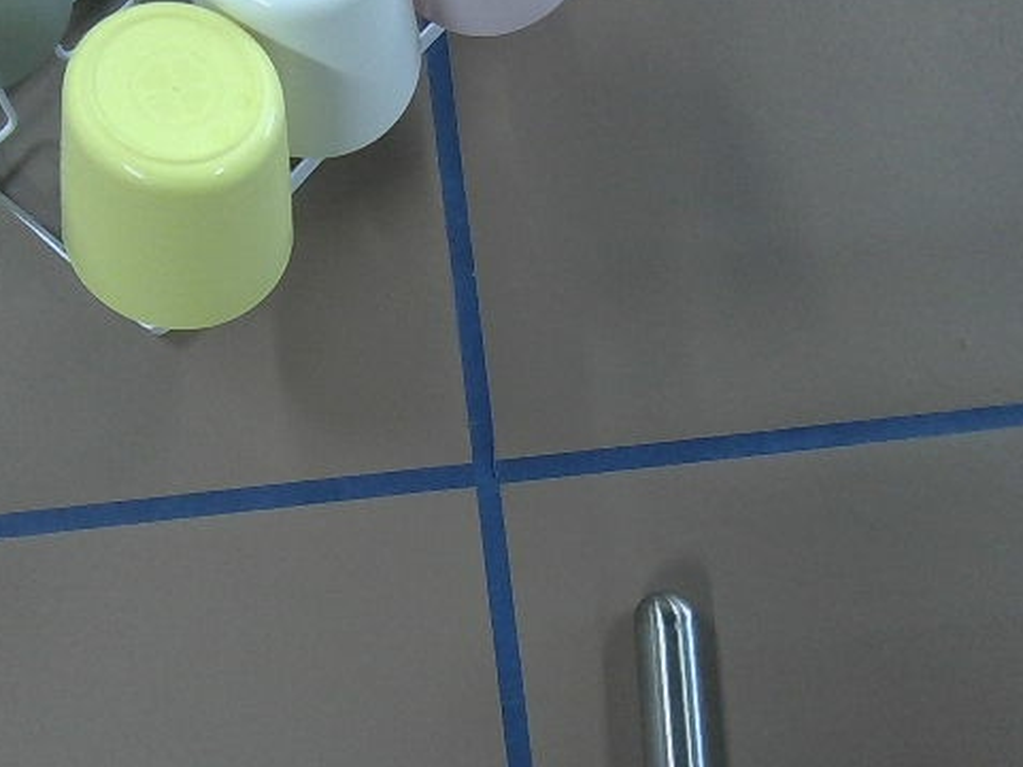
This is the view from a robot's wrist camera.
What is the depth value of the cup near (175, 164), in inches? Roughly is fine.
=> 10 inches.
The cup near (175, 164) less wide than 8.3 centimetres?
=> Yes.
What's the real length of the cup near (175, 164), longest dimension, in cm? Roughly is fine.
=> 10 centimetres.
